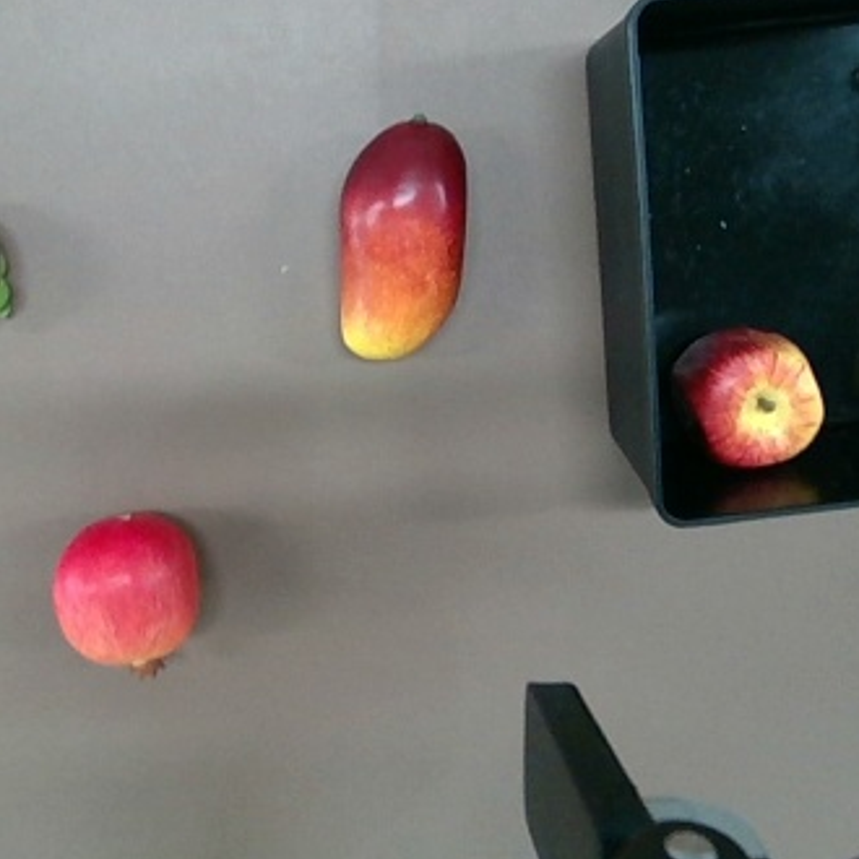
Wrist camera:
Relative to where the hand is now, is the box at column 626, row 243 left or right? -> Right
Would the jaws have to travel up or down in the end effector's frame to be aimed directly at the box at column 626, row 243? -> Up
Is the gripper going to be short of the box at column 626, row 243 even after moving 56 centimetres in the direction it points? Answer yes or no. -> No
